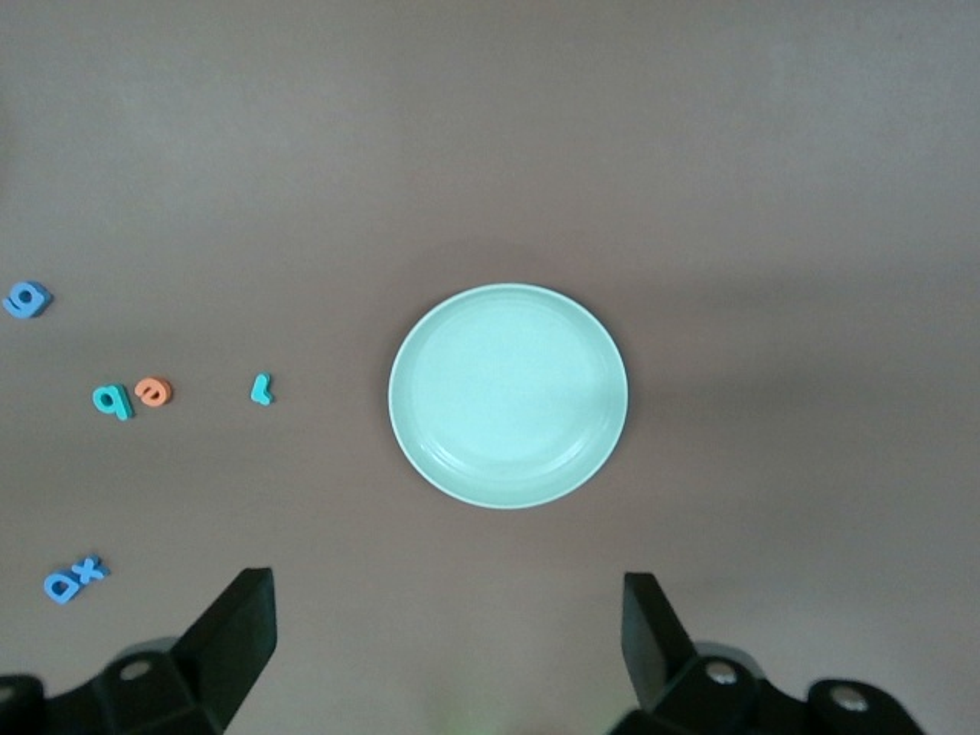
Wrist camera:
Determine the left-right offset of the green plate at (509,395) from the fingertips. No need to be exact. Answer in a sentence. Measured sideways from the fingers, the position of the green plate at (509,395) is 3cm right.
